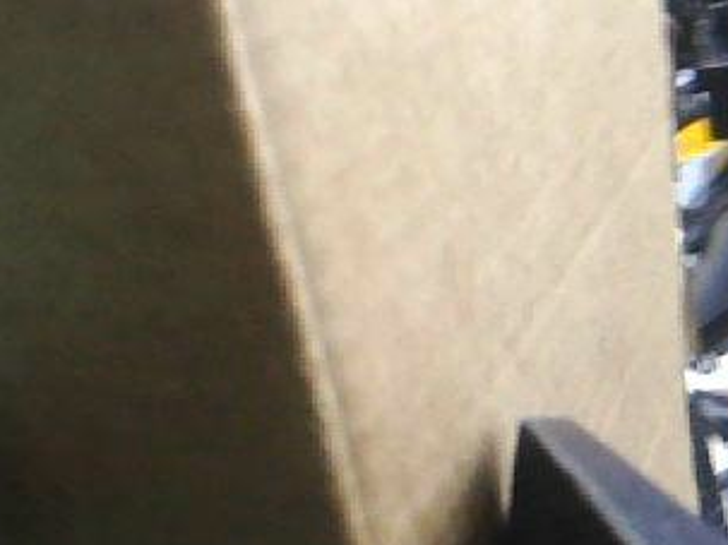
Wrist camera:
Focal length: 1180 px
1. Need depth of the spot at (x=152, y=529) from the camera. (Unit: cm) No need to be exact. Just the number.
11
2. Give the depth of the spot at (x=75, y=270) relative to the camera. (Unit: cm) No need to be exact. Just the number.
10
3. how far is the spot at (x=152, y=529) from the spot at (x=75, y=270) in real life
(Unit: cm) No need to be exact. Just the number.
3
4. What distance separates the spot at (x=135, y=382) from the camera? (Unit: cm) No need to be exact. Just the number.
10
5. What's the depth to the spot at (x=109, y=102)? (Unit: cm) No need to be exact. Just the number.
9
